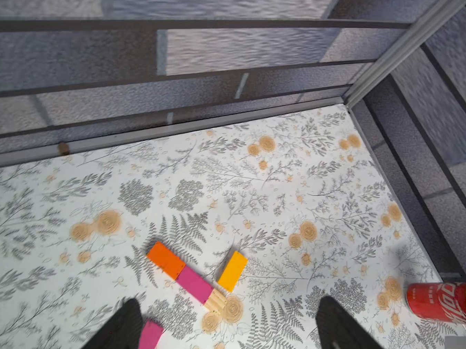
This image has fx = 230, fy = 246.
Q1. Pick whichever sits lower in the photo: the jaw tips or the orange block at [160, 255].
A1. the jaw tips

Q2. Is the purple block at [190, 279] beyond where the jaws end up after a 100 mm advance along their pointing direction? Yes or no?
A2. yes

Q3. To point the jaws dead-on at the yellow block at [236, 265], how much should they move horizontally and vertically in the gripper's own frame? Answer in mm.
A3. right: 16; down: 232

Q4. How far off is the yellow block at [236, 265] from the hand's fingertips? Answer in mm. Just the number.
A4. 334

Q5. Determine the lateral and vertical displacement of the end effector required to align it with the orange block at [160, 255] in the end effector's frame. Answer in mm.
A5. left: 110; down: 195

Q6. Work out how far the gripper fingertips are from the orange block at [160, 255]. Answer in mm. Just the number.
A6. 317

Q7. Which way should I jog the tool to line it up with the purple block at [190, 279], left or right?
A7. left

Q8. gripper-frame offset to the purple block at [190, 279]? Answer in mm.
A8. left: 60; down: 228; forward: 208

